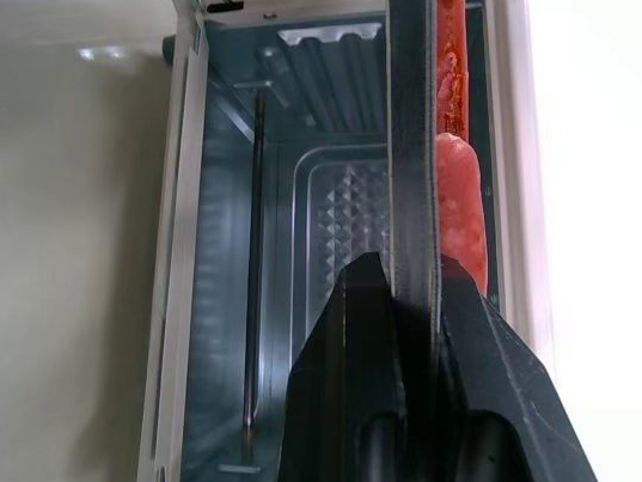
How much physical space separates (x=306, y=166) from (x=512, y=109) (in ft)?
0.713

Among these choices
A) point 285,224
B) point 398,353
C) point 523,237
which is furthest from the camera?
point 285,224

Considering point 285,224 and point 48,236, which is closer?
point 48,236

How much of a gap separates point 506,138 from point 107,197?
22.4cm

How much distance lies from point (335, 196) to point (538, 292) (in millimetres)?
224

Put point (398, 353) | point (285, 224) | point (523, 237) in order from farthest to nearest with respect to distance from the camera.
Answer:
point (285, 224), point (523, 237), point (398, 353)

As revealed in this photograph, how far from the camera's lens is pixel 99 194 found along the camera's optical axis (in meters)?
0.274

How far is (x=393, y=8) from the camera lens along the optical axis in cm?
6.4

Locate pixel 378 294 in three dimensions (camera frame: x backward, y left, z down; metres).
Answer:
(-0.070, -0.009, 0.008)

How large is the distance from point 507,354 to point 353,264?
0.093 feet

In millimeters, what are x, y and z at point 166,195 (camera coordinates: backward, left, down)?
(-239, 77, -23)

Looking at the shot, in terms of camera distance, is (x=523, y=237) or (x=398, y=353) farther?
(x=523, y=237)

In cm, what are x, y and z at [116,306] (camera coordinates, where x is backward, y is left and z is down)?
(-28.0, 11.9, 3.8)

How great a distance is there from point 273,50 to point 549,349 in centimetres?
24.2

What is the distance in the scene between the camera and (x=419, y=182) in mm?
63

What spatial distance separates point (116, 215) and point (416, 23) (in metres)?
0.261

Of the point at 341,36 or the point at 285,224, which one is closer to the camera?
the point at 341,36

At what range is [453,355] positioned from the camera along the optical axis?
0.198 feet

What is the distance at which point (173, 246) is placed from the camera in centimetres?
23.7

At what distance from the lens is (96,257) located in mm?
268

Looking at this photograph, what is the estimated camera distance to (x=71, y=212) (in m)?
0.250

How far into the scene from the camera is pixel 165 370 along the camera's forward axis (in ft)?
0.745

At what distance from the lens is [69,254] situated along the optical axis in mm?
248
